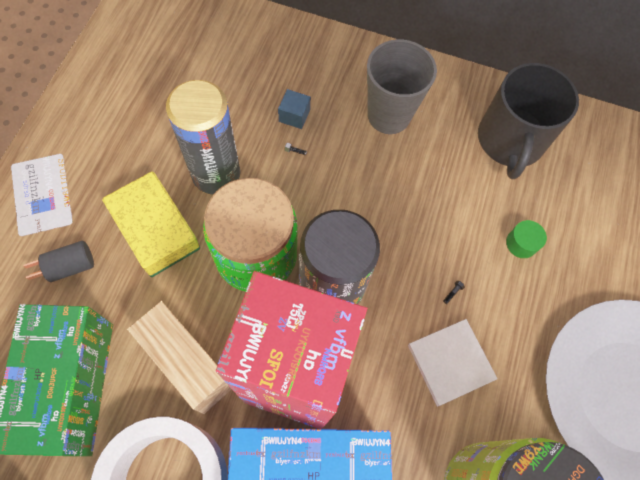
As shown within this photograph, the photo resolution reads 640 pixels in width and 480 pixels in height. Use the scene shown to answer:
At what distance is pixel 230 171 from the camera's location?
1.876ft

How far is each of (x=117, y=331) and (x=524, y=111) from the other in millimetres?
506

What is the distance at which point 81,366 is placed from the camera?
473 millimetres

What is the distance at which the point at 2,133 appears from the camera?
1474 millimetres

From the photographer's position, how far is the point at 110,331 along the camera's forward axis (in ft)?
1.779

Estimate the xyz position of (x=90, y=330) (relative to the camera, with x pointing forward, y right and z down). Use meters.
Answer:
(0.491, -0.200, 0.079)

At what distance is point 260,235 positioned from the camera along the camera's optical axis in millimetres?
485

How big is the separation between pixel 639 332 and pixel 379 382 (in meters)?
0.264

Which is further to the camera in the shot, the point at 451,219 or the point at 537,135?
the point at 451,219

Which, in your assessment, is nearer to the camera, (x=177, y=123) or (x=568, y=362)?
(x=177, y=123)

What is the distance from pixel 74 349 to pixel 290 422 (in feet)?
0.660

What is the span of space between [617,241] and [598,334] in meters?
0.112

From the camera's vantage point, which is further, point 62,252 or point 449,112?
point 449,112

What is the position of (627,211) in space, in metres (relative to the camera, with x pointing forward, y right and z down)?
(0.617, 0.337, -0.031)

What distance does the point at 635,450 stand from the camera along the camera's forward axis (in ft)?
1.718

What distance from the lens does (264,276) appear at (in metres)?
0.353

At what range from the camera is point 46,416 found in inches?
17.71
